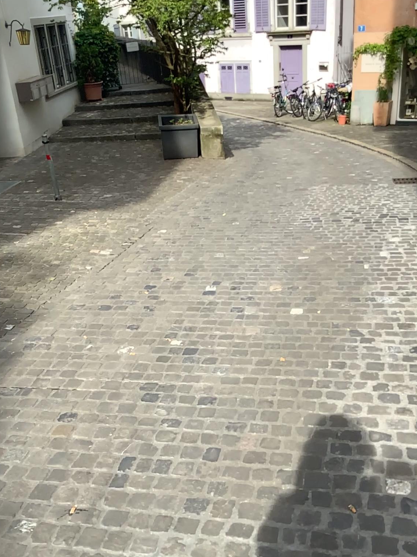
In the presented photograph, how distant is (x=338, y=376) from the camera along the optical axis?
295 cm

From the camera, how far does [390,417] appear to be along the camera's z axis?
257 centimetres

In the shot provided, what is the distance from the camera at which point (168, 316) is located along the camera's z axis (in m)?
3.86

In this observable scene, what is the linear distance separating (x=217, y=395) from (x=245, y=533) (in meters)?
0.93

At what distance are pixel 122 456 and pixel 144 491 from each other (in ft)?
0.86

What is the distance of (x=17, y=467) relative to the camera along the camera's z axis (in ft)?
8.08

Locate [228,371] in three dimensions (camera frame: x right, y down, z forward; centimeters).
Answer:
(11, 50, 310)

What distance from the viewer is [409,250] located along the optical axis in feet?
15.9

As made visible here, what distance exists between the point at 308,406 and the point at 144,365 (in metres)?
0.99

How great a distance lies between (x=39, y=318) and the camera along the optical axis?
13.0ft

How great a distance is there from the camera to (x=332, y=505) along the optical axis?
6.84 ft

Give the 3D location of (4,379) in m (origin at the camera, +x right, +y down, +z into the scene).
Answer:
(-1.12, 0.55, 3.21)

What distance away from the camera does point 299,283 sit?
4.29 meters

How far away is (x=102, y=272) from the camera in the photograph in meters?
4.76

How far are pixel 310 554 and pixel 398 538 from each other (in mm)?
307

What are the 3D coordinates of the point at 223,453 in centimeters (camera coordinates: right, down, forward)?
(6, 74, 243)

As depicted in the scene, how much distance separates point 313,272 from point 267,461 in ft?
7.73
